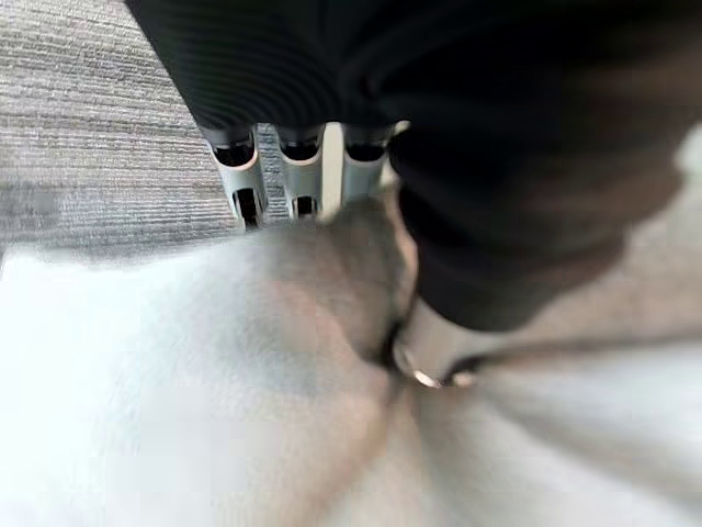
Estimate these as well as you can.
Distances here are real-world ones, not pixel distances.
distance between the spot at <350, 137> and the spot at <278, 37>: 5.1 cm
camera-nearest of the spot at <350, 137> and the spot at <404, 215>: the spot at <404, 215>
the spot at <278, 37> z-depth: 6.1 cm
